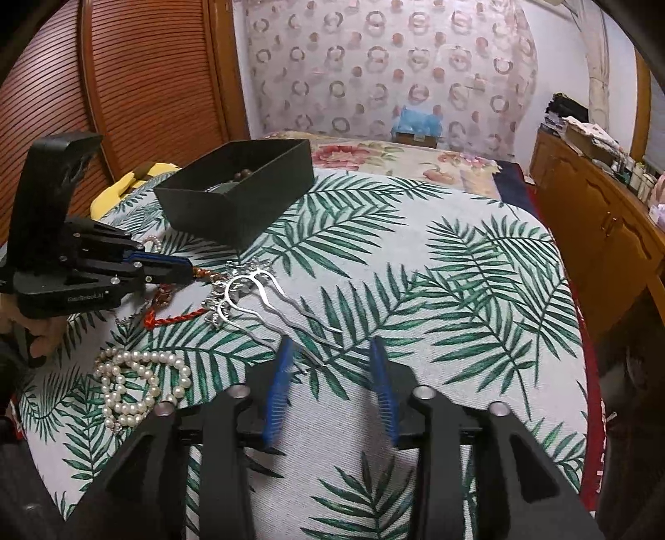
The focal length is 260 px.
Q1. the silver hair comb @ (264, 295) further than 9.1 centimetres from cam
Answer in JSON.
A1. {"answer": true}

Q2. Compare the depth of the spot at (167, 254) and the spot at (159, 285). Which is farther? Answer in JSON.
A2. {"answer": "spot at (167, 254)"}

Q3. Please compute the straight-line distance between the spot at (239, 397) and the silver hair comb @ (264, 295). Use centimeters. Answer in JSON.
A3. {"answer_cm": 10.7}

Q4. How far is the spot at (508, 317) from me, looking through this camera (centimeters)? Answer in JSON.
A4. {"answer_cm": 14.4}

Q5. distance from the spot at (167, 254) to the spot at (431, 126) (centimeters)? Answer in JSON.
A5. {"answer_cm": 196.2}

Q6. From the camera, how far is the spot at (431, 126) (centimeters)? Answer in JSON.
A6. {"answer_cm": 155.2}

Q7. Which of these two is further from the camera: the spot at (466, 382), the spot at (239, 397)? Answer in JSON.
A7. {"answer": "spot at (466, 382)"}

